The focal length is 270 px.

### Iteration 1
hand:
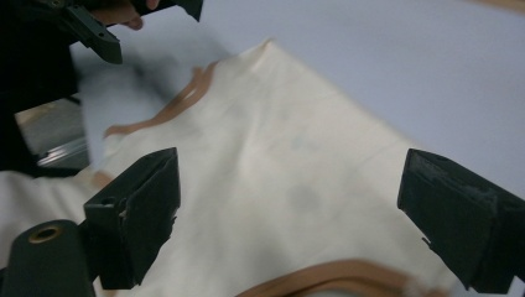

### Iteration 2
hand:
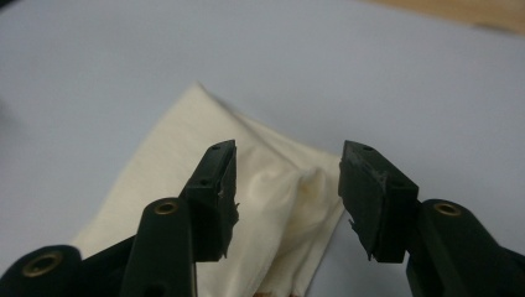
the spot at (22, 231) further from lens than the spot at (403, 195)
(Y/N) Y.
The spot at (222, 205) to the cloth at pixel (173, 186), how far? Approx. 10.4 cm.
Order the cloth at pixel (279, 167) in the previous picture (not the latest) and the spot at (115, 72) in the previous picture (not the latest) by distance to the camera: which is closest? The cloth at pixel (279, 167) in the previous picture (not the latest).
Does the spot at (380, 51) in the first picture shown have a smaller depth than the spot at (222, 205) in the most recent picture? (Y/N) N.
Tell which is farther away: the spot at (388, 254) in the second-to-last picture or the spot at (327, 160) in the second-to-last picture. The spot at (327, 160) in the second-to-last picture.
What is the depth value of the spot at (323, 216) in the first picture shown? Approx. 18.1 cm.
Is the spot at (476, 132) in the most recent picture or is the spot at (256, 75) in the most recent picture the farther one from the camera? The spot at (256, 75) in the most recent picture.
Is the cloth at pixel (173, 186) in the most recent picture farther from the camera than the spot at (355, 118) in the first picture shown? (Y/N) N.
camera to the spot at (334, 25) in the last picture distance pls Approx. 22.5 cm.
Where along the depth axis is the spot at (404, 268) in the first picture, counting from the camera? Approx. 15.4 cm.
